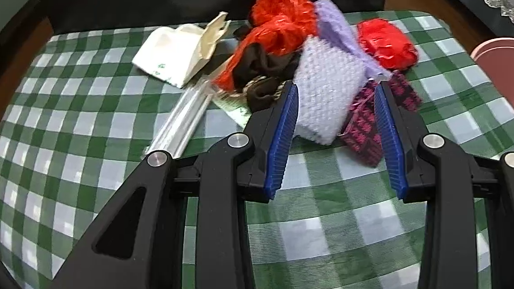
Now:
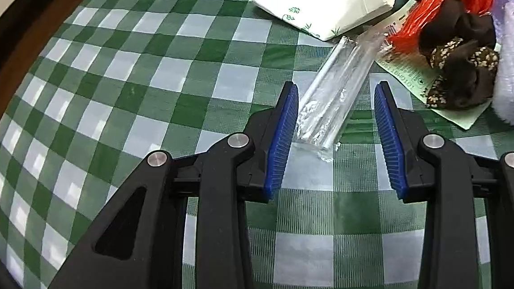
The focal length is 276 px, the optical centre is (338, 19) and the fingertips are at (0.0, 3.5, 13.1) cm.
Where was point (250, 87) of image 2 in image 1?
[130, 128]
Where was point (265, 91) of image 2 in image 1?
[139, 129]
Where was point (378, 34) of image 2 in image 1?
[205, 80]
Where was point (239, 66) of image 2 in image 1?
[124, 113]
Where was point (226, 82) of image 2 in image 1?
[116, 125]
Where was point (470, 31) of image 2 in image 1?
[268, 70]
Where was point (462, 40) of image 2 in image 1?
[264, 77]
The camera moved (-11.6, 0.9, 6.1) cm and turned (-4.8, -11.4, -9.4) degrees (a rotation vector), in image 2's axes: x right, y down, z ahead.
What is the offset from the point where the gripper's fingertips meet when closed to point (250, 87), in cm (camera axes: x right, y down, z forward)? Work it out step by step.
Match in image 1: (130, 128)
Lens distortion: too large to triangulate
Estimated depth ≈ 19.3 cm
Right of the camera ≈ -6.5 cm
Down from the camera ≈ 5.0 cm
Offset = (right, down, depth) − fingertips = (-6.5, 5.0, 19.3) − (0.0, 3.5, 13.1) = (-6.5, 1.5, 6.2) cm
Would the fingertips close on that exact spot? no
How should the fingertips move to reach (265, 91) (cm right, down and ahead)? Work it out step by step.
Match in image 1: (139, 129)
Lens distortion: too large to triangulate
Estimated depth ≈ 19.2 cm
Right of the camera ≈ -5.3 cm
Down from the camera ≈ 5.2 cm
Offset = (right, down, depth) − fingertips = (-5.3, 5.2, 19.2) − (0.0, 3.5, 13.1) = (-5.3, 1.7, 6.1) cm
Would the fingertips close on that exact spot? no
